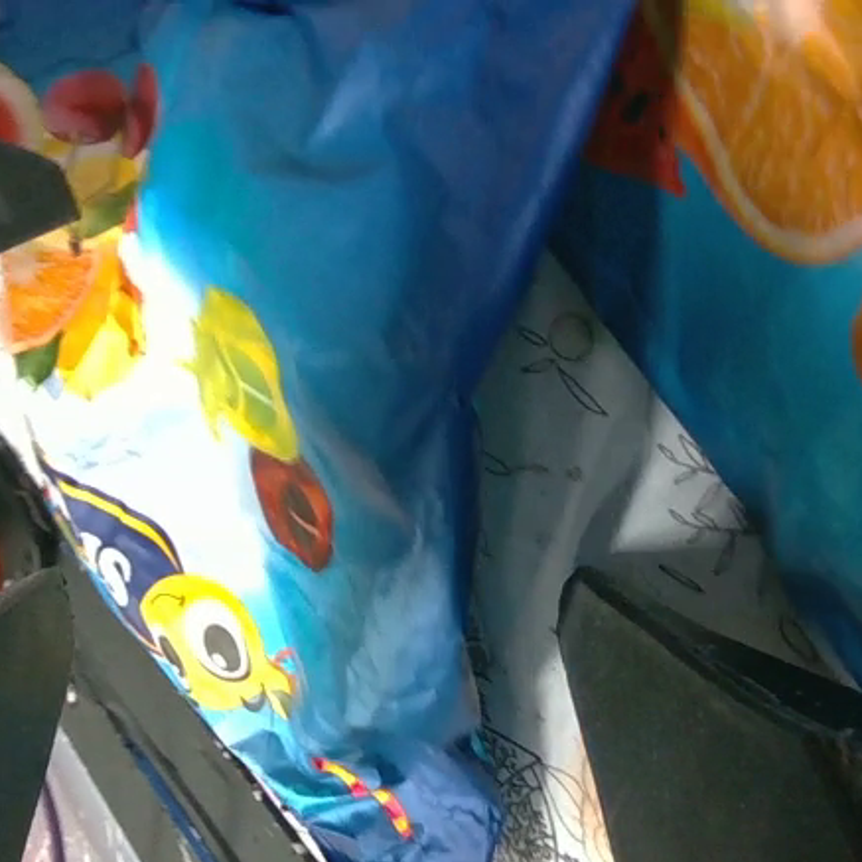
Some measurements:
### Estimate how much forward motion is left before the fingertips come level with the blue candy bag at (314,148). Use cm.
About 3.0 centimetres.

